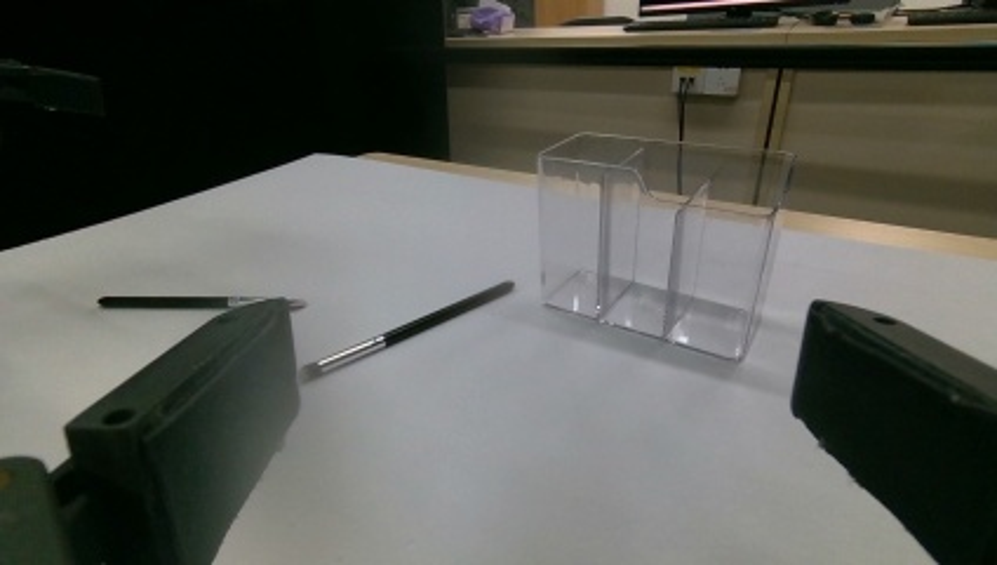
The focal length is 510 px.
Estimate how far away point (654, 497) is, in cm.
20.6
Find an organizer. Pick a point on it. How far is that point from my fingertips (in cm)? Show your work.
Where the fingertips would meet: at (538, 310), depth ≈ 11.2 cm
Organizer: at (659, 208), depth ≈ 26.2 cm
Forward = object depth - fingertip depth = 26.2 - 11.2 = 15.0 cm
Right of the fingertips ≈ 7.4 cm
Down from the fingertips ≈ -4.4 cm
Distance = sqrt(forward^2 + right^2 + down^2) = sqrt(15.0^2 + 7.4^2 + (-4.4)^2) = 17.3 cm
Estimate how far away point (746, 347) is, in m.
0.276
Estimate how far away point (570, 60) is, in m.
1.200
